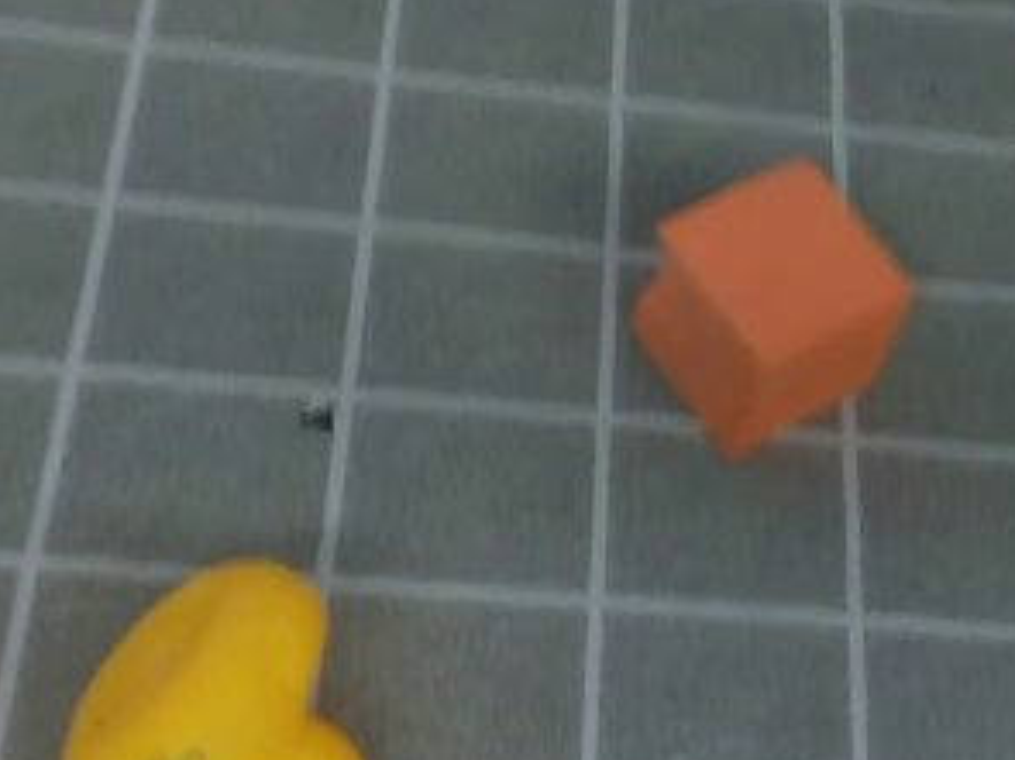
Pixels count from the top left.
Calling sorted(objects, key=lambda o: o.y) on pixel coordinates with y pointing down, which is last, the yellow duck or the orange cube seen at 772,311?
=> the yellow duck
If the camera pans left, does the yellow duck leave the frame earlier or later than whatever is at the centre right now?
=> later
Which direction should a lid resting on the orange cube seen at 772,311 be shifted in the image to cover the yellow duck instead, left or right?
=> left
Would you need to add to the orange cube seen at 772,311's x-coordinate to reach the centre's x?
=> no
